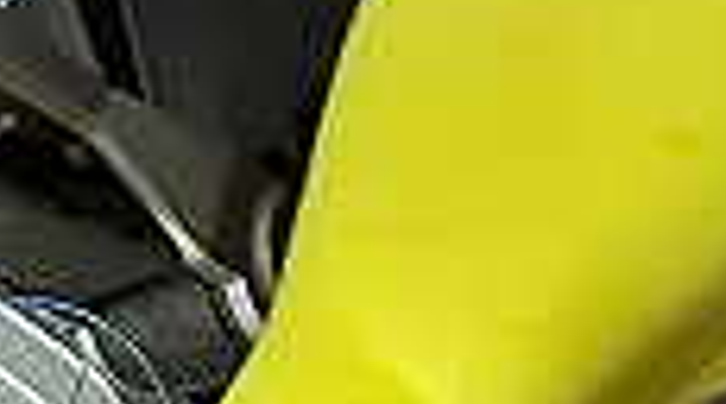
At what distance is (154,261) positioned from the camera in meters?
0.294

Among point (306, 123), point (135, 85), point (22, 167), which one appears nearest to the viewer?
point (22, 167)

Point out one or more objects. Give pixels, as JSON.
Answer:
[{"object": "thin blue cable", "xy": [135, 350]}]

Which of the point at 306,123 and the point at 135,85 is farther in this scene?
the point at 135,85

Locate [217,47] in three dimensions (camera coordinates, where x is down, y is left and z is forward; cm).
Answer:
(-11.7, 10.9, 42.9)

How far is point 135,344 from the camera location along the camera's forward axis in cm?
33.5

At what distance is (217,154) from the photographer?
316 millimetres

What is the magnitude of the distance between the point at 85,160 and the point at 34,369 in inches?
42.53

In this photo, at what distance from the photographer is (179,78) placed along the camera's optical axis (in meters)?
0.459

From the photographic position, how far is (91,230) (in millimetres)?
277

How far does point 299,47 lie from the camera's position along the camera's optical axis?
13.79 inches

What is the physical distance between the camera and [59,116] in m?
0.276

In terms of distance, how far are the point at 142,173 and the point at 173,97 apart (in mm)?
203

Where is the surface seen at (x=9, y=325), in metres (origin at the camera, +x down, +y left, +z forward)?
(0.265, 0.755, 1.241)

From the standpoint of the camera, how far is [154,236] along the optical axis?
0.288 metres

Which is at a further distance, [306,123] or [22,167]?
[306,123]

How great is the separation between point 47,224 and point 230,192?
86mm

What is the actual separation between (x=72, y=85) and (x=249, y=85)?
0.150 meters
